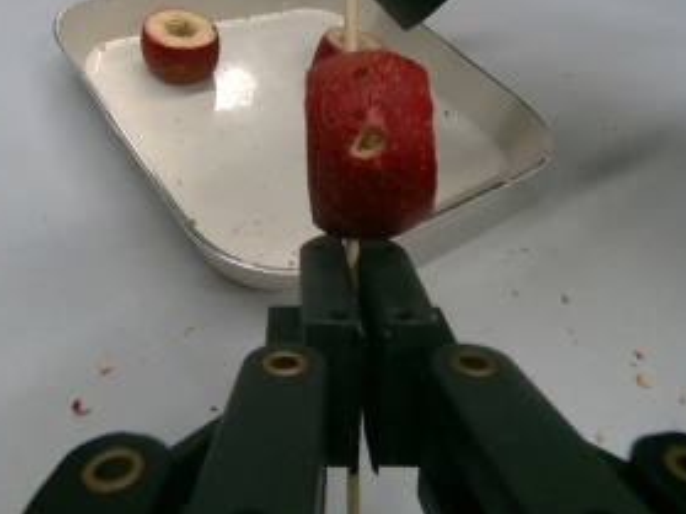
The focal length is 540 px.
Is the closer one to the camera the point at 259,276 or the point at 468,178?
the point at 259,276

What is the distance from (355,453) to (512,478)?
3.2 cm

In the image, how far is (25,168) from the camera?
159 millimetres

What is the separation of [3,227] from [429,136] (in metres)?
0.12

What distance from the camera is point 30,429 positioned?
115mm

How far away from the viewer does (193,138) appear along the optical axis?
182 mm

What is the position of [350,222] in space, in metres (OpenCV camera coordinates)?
(0.001, -0.006, 0.092)

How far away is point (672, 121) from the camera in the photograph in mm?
283

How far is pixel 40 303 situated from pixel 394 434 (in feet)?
0.34

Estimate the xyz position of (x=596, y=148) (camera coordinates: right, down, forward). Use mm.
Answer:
(112, -49, 249)

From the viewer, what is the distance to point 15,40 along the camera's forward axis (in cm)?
19.7

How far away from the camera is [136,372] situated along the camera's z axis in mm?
129

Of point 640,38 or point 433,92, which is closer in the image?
point 433,92

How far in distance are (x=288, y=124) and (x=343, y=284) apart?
127mm

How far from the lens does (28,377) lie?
121mm

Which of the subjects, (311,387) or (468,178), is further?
(468,178)

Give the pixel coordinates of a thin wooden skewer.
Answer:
(350,3)

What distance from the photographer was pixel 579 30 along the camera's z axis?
32.9 cm
